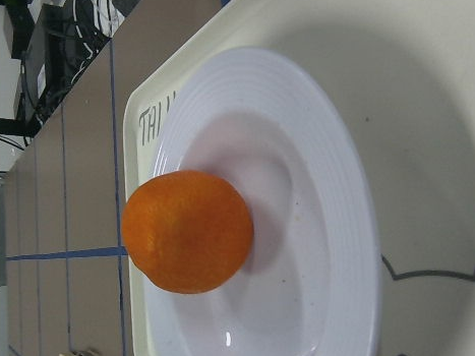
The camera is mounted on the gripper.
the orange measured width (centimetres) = 7.3
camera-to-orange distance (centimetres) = 25.7
